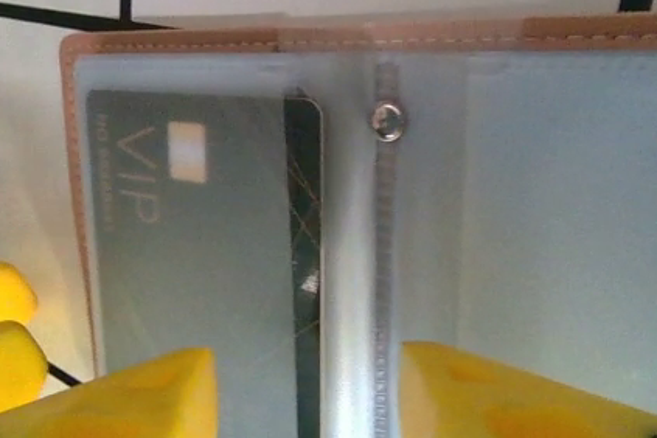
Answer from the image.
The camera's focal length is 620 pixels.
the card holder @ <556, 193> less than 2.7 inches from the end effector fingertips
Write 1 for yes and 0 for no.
1
